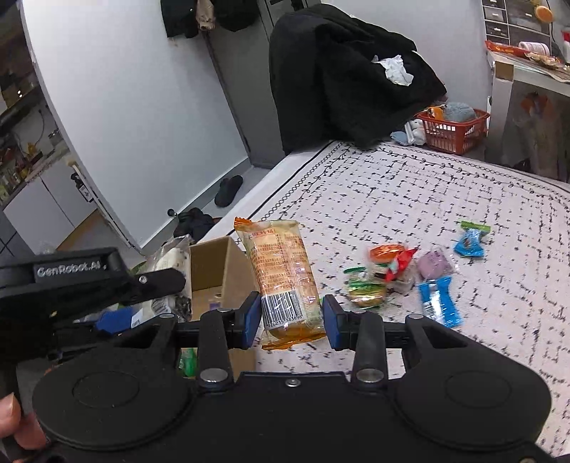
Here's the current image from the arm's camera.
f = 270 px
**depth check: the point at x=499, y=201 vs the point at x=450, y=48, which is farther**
The more distant is the point at x=450, y=48.

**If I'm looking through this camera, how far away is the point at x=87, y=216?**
1866 millimeters from the camera.

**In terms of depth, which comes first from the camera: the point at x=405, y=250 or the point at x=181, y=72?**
The point at x=405, y=250 is closer to the camera.

